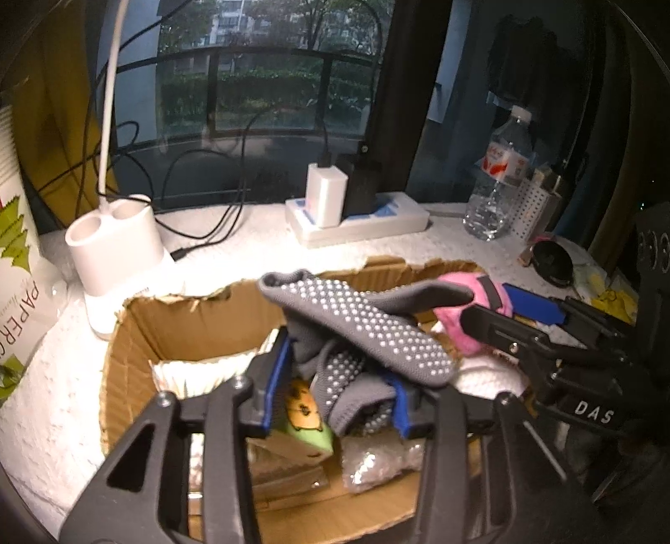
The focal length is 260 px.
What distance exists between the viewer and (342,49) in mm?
289

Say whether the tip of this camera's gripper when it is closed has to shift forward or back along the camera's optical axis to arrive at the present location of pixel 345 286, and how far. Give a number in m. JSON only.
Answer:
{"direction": "back", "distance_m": 0.033}

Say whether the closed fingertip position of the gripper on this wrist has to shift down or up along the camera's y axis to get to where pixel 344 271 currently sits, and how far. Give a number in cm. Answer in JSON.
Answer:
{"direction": "up", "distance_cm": 3.4}

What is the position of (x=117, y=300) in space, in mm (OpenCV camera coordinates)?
(-186, 26, 162)

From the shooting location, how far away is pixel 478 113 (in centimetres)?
143.0

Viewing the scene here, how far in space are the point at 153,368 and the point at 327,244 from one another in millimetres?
210

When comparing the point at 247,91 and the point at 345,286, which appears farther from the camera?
the point at 247,91

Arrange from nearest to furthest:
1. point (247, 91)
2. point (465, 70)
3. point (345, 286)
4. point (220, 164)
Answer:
point (345, 286) → point (247, 91) → point (220, 164) → point (465, 70)

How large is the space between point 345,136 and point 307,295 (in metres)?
0.392

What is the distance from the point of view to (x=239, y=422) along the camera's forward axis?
2.44 inches

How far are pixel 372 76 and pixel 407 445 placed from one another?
0.475m

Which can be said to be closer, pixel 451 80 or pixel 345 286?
pixel 345 286

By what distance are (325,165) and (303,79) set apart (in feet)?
0.629

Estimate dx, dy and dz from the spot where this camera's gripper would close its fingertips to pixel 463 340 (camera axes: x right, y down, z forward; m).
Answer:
(0.077, 0.007, 0.003)

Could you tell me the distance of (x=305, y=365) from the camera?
0.110m

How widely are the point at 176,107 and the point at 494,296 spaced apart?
414mm

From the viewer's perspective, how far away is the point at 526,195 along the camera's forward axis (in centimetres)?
34.7

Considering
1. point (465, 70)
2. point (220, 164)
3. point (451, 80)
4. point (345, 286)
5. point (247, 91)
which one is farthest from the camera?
point (451, 80)

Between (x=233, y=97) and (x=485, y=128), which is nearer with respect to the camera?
(x=233, y=97)

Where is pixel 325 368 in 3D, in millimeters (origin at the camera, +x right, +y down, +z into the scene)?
(-3, 38, 96)

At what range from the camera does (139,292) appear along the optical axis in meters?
0.175

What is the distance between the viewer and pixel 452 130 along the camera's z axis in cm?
170.4

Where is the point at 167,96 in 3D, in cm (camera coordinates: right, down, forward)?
(-22.4, -23.5, 23.3)

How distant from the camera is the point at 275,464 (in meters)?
0.098

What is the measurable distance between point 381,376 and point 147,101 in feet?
1.326

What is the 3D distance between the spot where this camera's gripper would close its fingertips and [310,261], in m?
0.139

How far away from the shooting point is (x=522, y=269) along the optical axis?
32.0 centimetres
